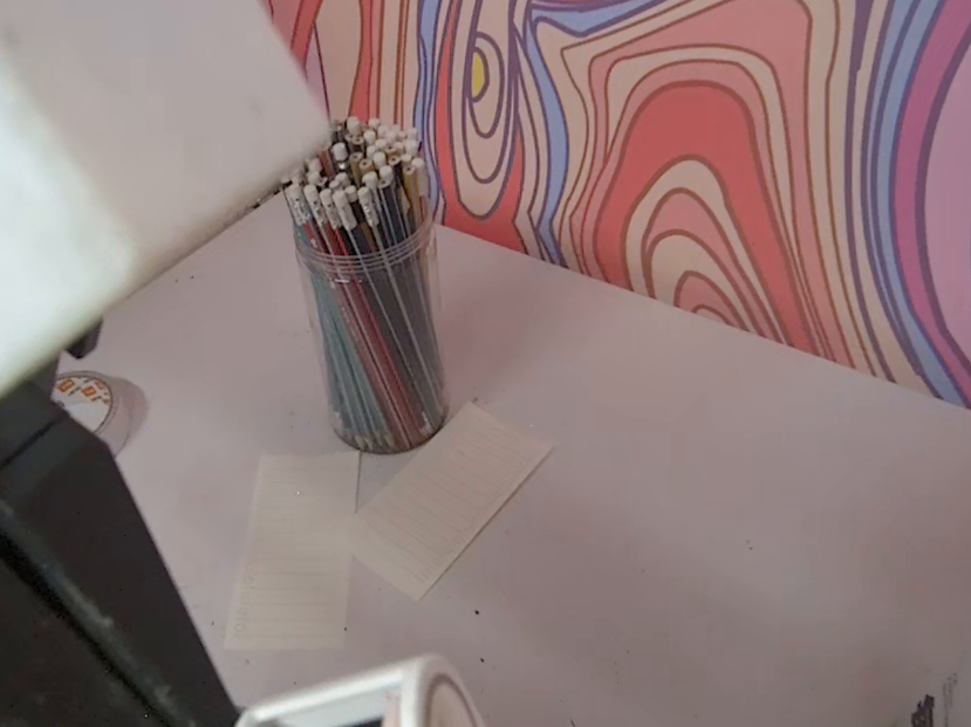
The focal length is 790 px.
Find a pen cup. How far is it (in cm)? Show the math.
Pixel: (374, 327)
Opposite edges: (342, 122), (413, 447)
Size in the image = sqrt((413 - 342)**2 + (447 - 122)**2) = 333 px
True size ~ 20.0 cm
Distance from the camera = focal length * true size / size in the image = 790 * 20.0 / 333 = 47.4 cm
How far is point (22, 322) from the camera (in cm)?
5.6
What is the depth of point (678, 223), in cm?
59.0
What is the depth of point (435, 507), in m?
0.506
